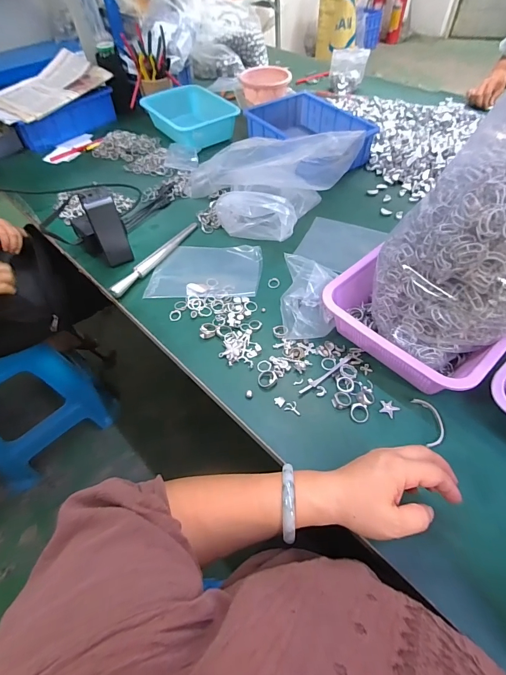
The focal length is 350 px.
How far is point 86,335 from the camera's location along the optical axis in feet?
4.38

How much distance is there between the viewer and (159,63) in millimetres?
1007

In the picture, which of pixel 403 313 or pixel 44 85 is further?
pixel 44 85

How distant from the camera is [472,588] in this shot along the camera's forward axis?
35.2 centimetres

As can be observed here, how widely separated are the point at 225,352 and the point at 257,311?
0.331 ft

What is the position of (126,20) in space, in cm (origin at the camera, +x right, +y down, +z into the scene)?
(-75.4, -188.4, 206.6)

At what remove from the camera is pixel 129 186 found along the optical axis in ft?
2.74

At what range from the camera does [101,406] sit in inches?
47.75

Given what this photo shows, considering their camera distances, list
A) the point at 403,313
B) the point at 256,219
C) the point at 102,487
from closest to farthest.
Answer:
the point at 102,487 < the point at 403,313 < the point at 256,219

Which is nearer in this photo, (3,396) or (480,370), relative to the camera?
(480,370)

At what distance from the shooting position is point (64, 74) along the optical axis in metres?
1.03

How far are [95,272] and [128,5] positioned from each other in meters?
2.30

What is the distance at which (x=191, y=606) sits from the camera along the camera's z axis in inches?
7.19

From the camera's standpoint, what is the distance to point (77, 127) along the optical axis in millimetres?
1001

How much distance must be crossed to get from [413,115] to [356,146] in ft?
1.40

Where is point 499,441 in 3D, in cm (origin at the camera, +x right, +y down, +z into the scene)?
(31.1, 13.1, 43.8)

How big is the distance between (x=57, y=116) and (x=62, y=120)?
0.01 meters

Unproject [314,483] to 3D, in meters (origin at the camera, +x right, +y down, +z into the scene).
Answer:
(0.058, 0.135, 0.322)

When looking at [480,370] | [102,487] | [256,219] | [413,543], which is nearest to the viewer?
[102,487]

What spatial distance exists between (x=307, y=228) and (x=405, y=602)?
0.63 metres

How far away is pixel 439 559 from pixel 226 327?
394 mm

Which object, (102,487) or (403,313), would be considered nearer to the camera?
(102,487)

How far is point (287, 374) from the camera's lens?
0.51m
